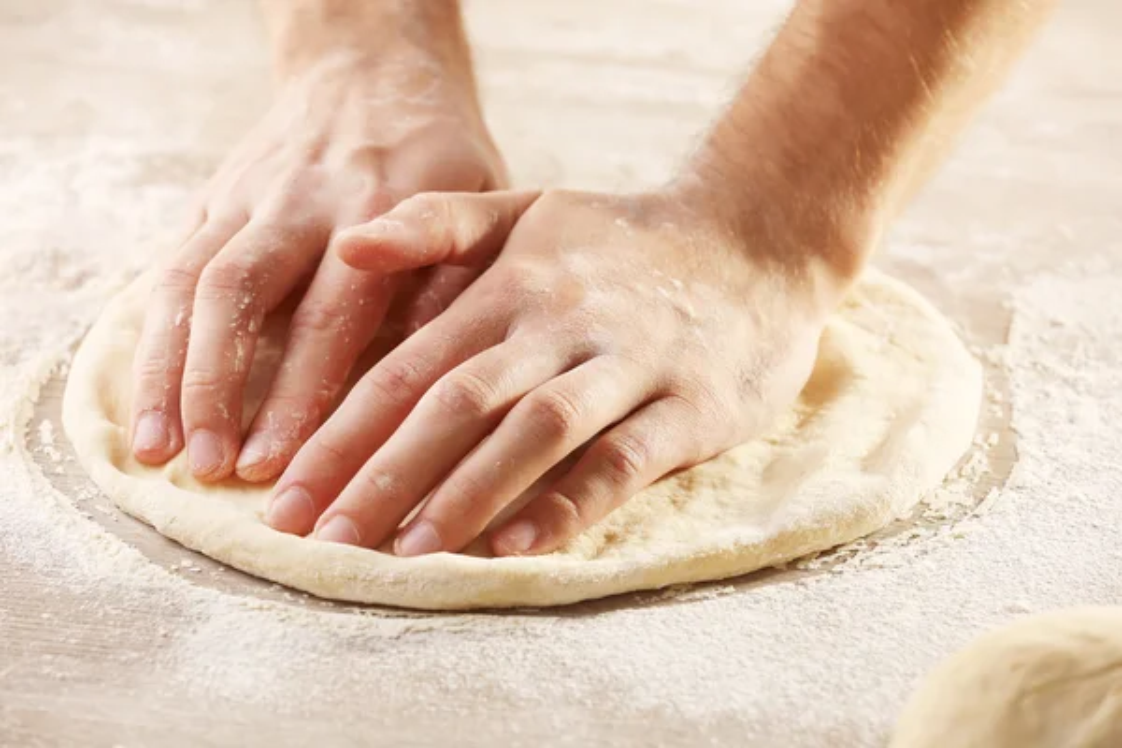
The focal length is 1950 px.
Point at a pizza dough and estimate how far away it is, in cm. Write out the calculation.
Pixel: (655, 535)
Opposite edges: (116, 498), (969, 438)
Apparent span = sqrt((969 - 116)^2 + (498 - 438)^2) = 855 px
Actual span ≈ 27.0 cm
Distance from the camera = focal length * actual span / apparent span = 1950 * 27.0 / 855 = 61.6 cm
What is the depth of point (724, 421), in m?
0.625
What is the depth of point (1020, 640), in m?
0.520
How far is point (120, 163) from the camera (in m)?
0.854
